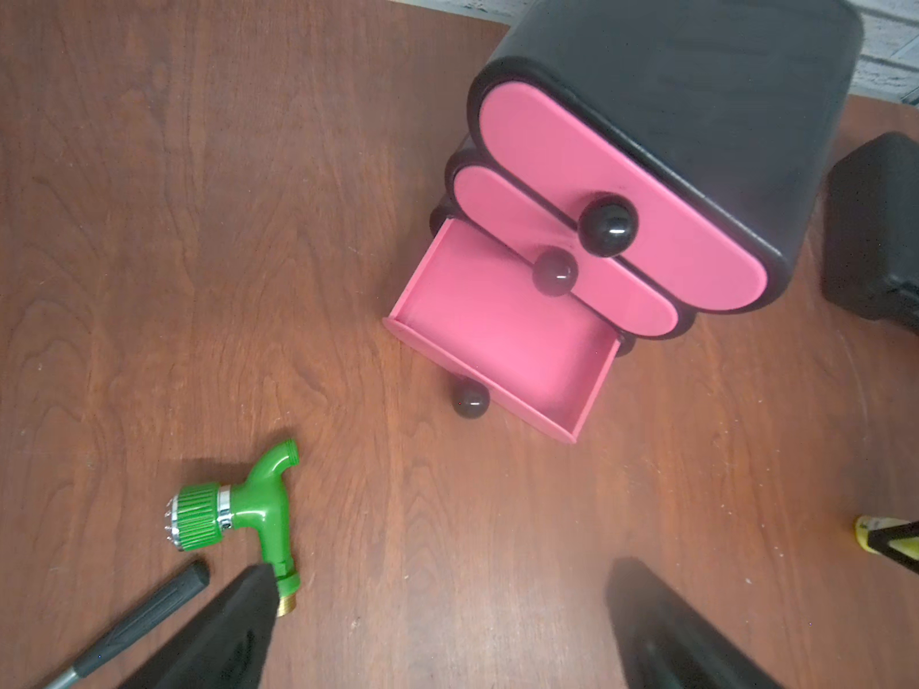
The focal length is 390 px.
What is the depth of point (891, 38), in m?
0.49
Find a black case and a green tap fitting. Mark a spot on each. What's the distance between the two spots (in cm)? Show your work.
Black case: pixel (709, 84), depth ~ 20.1 cm
Green tap fitting: pixel (211, 508), depth ~ 24.7 cm
Gap in the image plane ~ 36.4 cm
Depth gap = 24.7 - 20.1 = 4.6 cm
Straight-line distance = sqrt(gap in the image plane**2 + depth gap**2) = sqrt(36.4**2 + 4.6**2) = 36.7 cm
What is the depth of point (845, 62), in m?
0.22
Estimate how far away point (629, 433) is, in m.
0.36
